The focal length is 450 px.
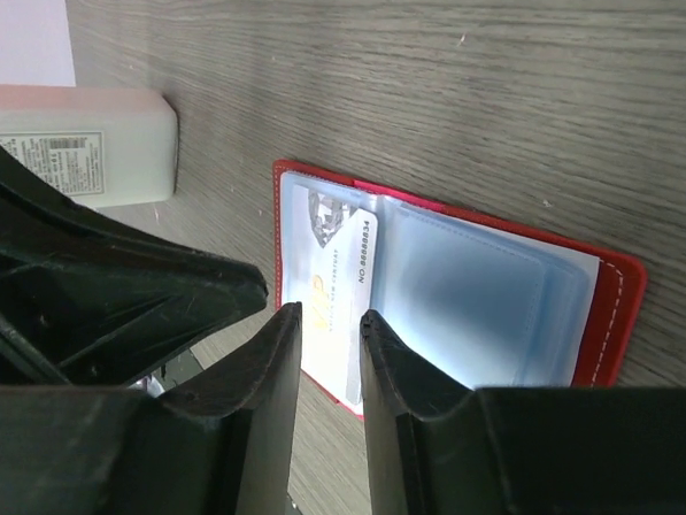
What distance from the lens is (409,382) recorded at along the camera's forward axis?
0.274 feet

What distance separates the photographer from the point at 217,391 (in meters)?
0.08

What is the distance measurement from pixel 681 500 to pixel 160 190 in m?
0.35

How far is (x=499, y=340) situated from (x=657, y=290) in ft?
0.14

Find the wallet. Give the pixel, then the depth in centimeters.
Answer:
(485,296), 13.1 centimeters

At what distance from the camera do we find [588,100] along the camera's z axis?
0.11 metres

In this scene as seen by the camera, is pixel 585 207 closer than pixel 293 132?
Yes

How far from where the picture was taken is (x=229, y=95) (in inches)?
9.77

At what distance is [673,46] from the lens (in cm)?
9.2

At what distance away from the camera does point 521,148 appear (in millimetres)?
121

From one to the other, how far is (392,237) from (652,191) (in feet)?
0.26

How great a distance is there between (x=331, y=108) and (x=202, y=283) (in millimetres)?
86

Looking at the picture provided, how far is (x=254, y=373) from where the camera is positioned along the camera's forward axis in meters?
0.09

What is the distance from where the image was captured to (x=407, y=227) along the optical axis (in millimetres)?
153

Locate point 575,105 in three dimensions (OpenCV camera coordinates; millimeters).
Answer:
(56, -37, 108)

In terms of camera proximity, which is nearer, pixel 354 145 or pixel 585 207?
pixel 585 207

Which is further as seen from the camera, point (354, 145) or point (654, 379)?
point (354, 145)

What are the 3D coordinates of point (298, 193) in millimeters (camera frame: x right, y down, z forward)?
(-20, -28, 198)
